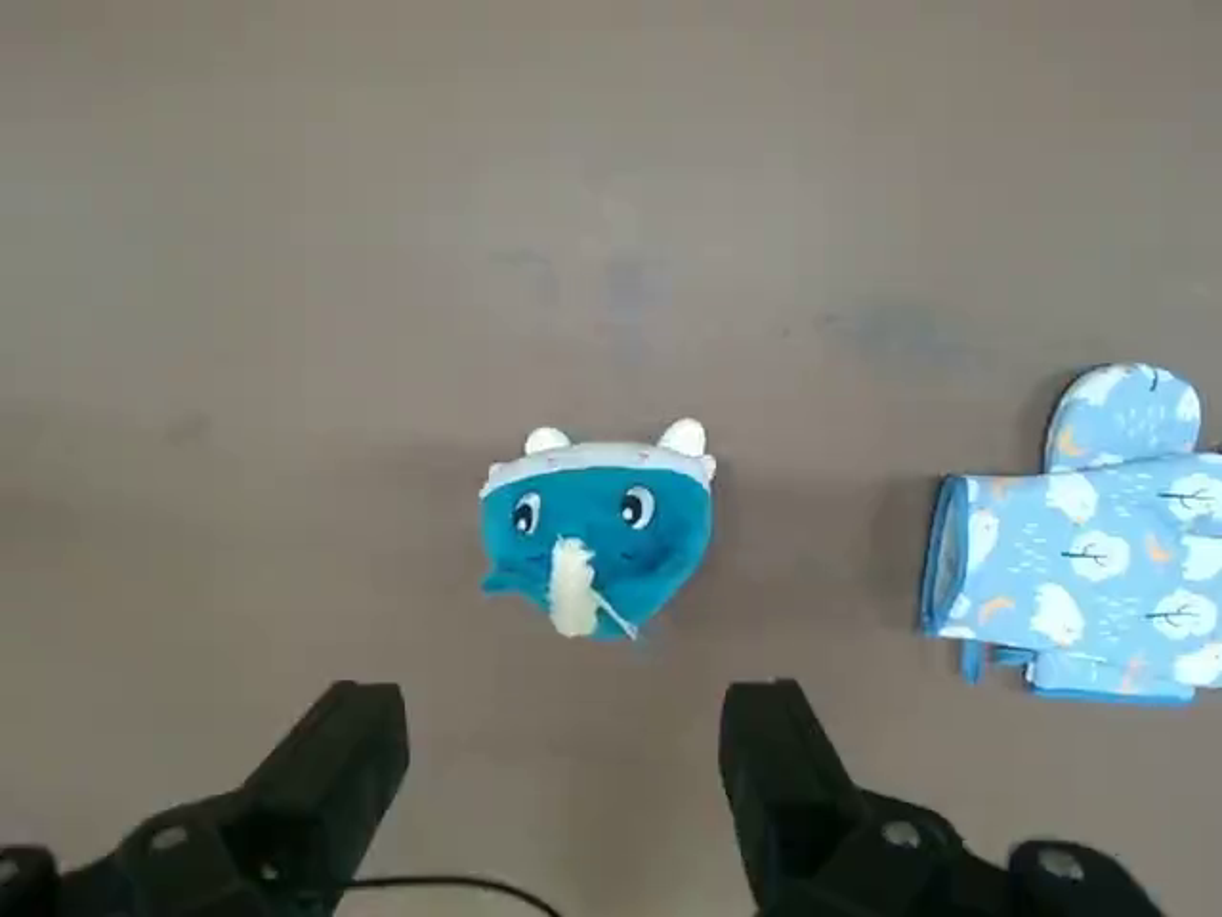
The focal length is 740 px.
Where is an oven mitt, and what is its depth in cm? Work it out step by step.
Location: (1079, 572)
Opposite edges: (1072, 386), (1072, 696)
Size in pixels = 696 − 386 = 310 px
True size ≈ 24.2 cm
Depth = focal length × true size / size in pixels = 740 × 24.2 / 310 = 57.8 cm
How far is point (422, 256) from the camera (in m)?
0.555
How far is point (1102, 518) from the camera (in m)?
0.536
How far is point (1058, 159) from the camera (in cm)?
53.3
